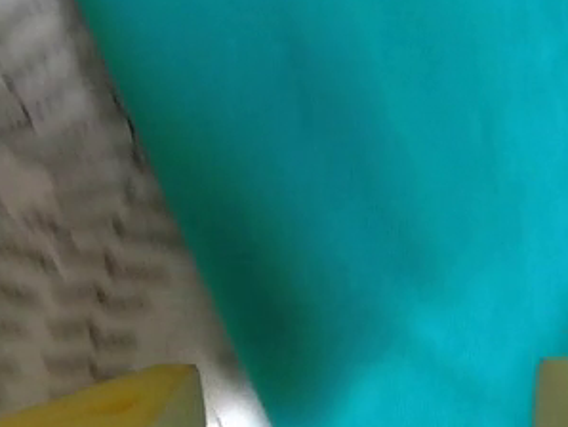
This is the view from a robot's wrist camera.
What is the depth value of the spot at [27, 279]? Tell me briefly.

Roughly 4.3in.

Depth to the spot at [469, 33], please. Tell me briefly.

Depth: 5.1in.

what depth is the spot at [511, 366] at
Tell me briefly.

I'd estimate 5.6in.

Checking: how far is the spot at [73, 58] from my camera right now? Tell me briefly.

The depth is 4.2in.

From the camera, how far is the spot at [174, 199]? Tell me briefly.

That's 4.5in.

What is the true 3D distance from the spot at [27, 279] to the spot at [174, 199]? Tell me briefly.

roughly 0.9in

